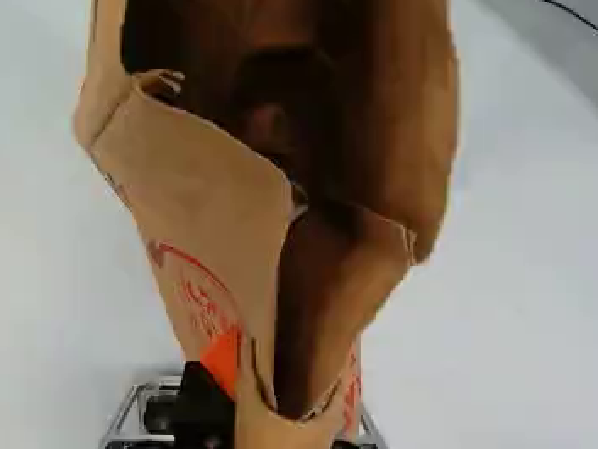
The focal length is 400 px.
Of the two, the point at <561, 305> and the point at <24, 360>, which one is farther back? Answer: the point at <561, 305>
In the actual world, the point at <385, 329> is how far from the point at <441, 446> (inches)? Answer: roughly 15.5 inches
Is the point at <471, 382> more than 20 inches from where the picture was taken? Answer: yep
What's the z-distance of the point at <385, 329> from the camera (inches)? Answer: roughly 41.3 inches
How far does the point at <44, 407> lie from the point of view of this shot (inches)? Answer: roughly 37.9 inches
